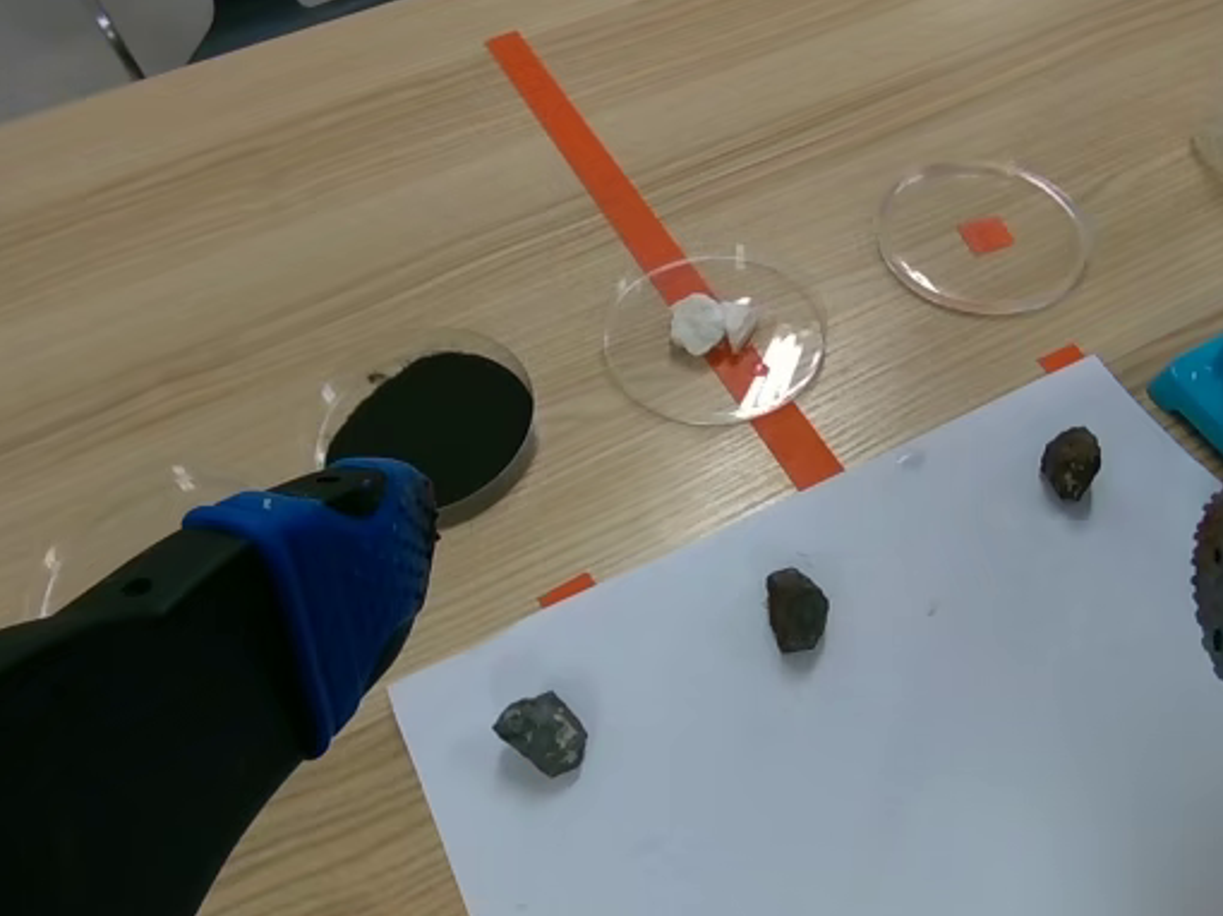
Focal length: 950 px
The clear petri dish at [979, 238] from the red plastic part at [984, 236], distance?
0.3 centimeters
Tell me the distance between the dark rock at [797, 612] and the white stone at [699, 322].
13.2 centimeters
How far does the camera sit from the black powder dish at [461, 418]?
36.4 centimeters
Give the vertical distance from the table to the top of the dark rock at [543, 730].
2.2 centimeters
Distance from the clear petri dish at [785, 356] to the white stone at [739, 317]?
2.4 centimeters
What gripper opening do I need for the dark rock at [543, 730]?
1.9 centimeters
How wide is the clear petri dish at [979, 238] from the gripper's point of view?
9.4 centimeters
